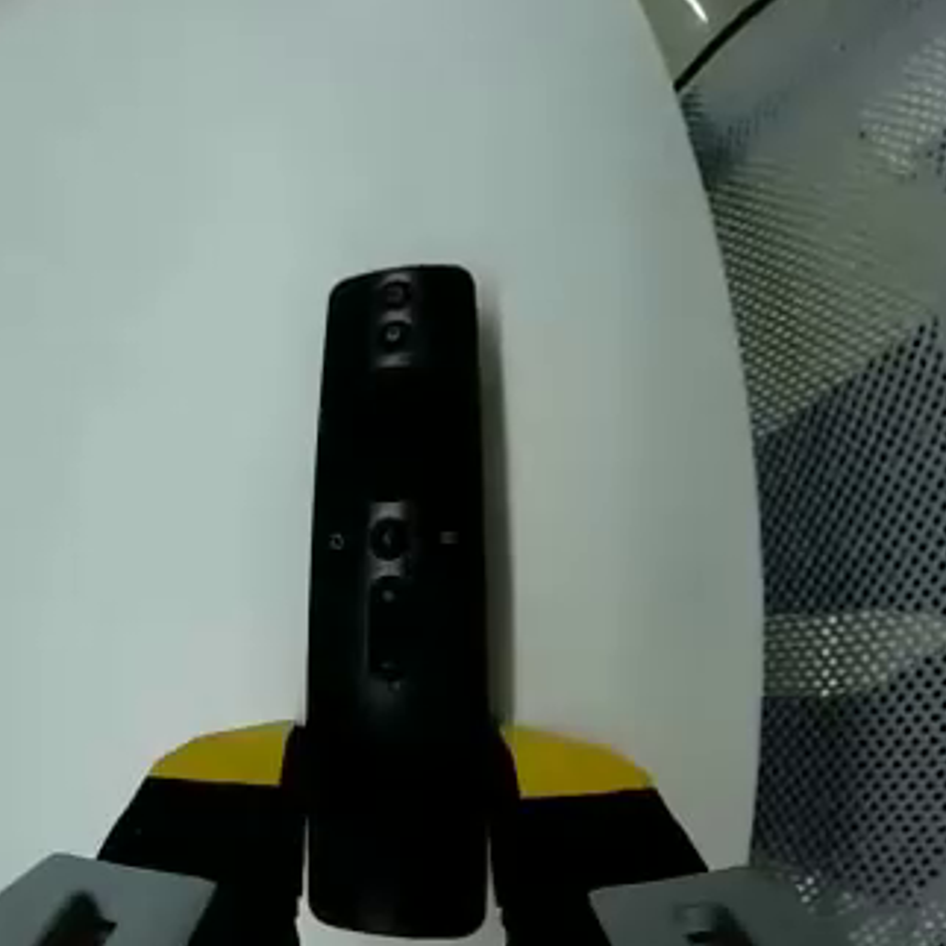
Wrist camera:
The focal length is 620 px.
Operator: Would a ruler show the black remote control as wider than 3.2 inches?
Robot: no
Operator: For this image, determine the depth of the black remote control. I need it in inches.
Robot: 4 inches
